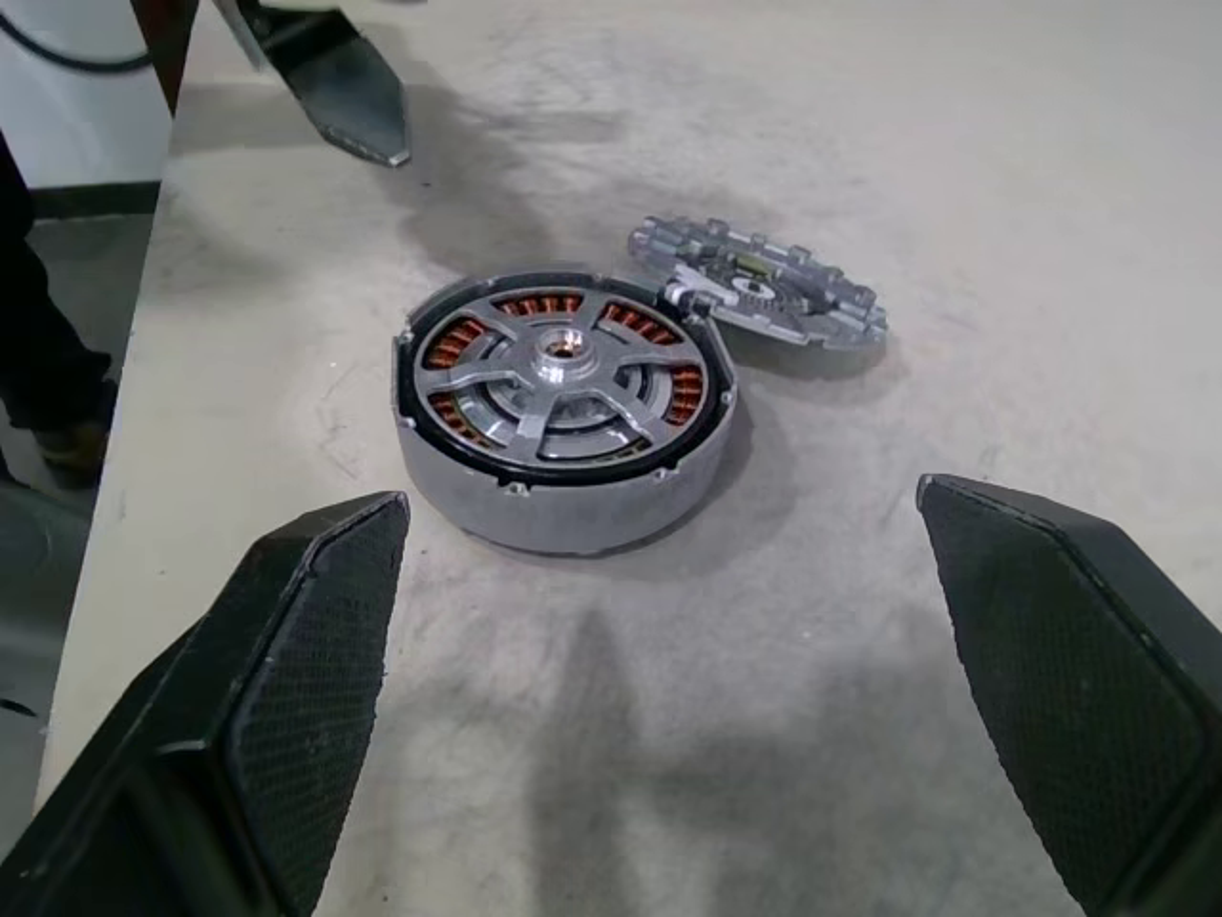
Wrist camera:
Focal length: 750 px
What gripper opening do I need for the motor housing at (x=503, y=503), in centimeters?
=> I'd say 8.9 cm.
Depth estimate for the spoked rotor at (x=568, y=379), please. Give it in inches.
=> Maybe 8.2 in.
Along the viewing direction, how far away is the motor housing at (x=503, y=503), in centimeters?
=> Around 18.1 cm.
